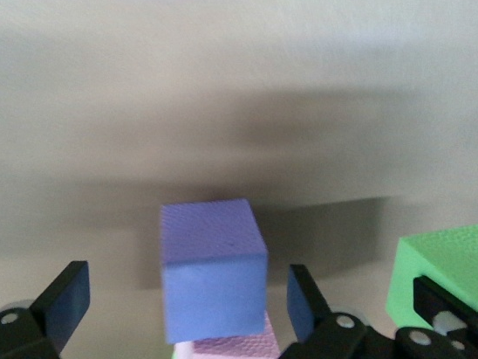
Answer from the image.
Plotting raw top-origin pixel (x, y) centers on a standard y-up chart, which point sits nearer the chart's top, the green block seen at [448, 256] or the pale pink block seen at [258, 346]?
A: the pale pink block B: the green block

A

Cutting the print down the middle and keeping only the right piece, would you still have most of the green block seen at [448, 256]?
A: yes B: no

A

If this photo were flipped left to right, would the green block seen at [448, 256] appear to the right or left of the pale pink block seen at [258, 346]?
A: left B: right

A

